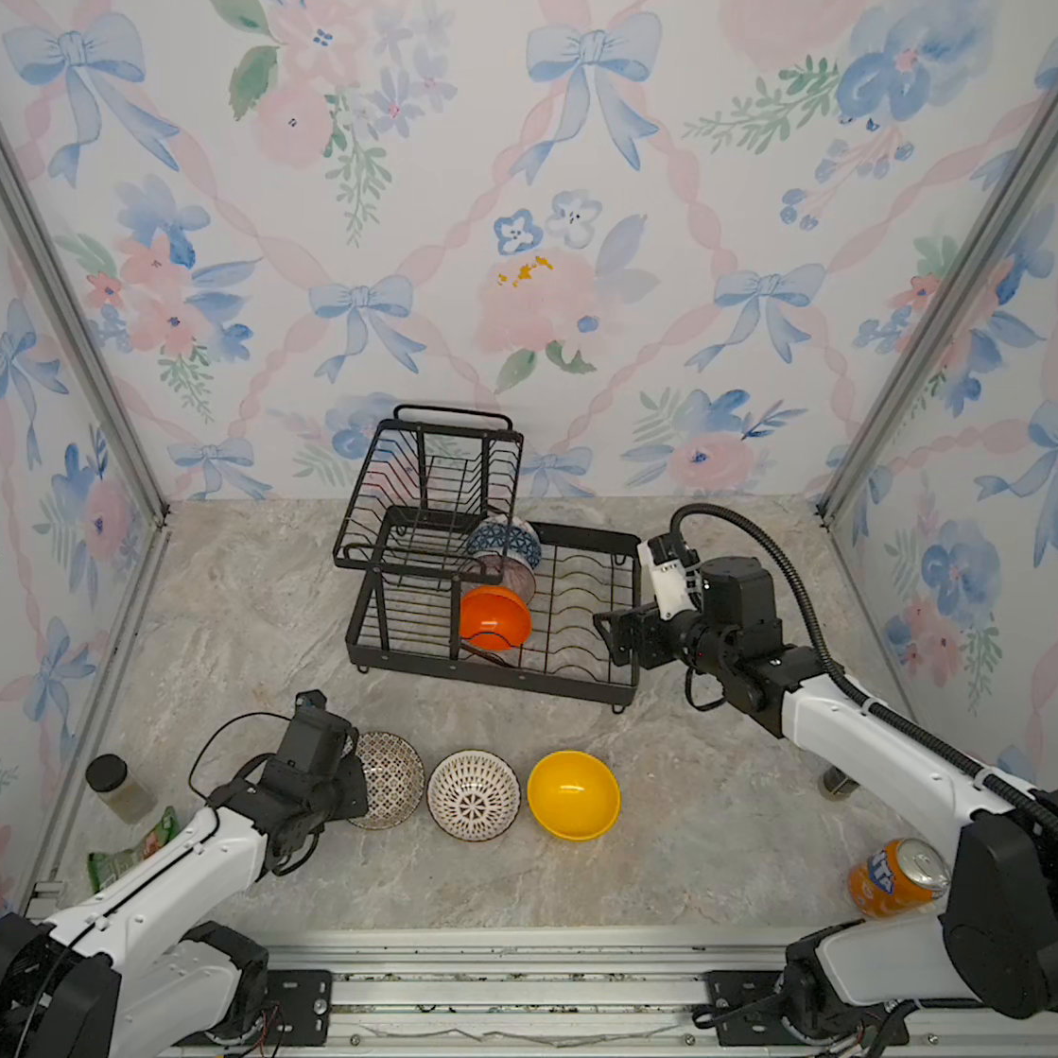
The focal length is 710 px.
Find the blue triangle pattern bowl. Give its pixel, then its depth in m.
(507, 535), 1.125 m
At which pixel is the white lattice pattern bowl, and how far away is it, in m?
(474, 794), 0.894 m
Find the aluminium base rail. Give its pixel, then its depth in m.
(430, 1019), 0.745 m
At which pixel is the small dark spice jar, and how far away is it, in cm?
(108, 773), 81.8 cm
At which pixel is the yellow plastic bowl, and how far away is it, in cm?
(573, 795), 86.9 cm
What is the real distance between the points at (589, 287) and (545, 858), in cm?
75.1
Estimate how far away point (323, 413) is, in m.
1.124
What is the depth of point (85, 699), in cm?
104.5
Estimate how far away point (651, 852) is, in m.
0.863
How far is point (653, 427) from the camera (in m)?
1.149
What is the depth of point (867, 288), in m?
0.964
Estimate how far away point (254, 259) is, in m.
0.937
